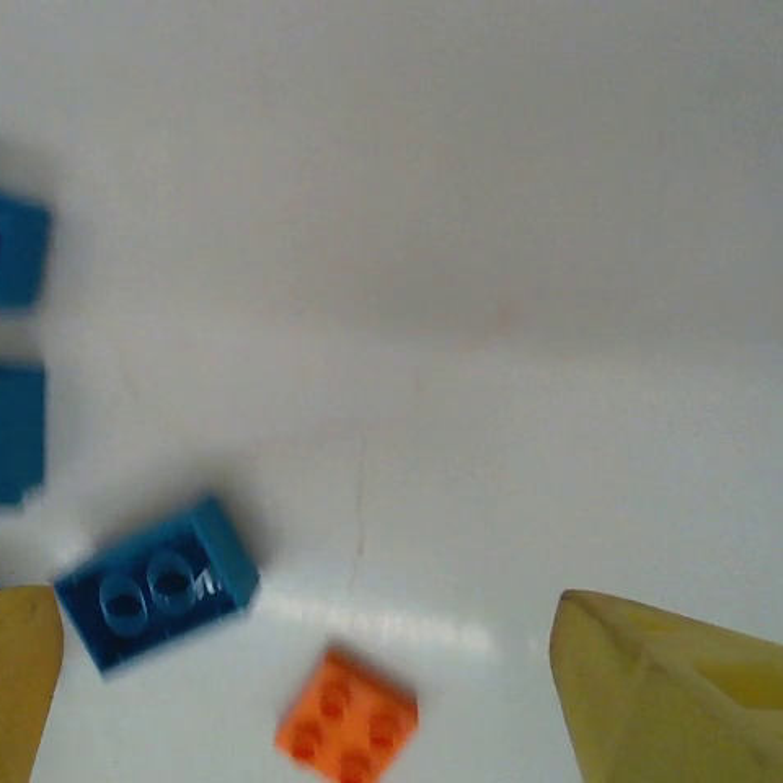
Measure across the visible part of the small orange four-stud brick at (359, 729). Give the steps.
True size ≈ 3.1 cm
Endpoints: (299, 691), (395, 753)
Size in pixels = √((395 - 299)² + (753 - 691)²) = 114 px
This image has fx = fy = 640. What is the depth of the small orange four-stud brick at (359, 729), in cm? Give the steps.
Distance from the camera = focal length · true size / size in pixels = 640 · 3.1 / 114 = 17.4 cm
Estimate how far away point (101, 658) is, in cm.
17.6
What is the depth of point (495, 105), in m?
0.163
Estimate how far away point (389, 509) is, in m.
0.181
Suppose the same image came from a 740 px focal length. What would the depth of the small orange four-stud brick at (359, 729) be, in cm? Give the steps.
Distance from the camera = focal length · true size / size in pixels = 740 · 3.1 / 114 = 20.1 cm
